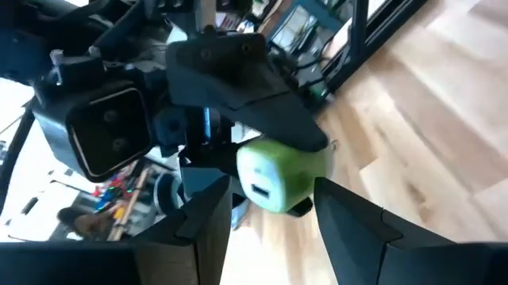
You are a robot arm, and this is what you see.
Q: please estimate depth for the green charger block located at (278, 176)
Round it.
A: About 11 cm from the camera.
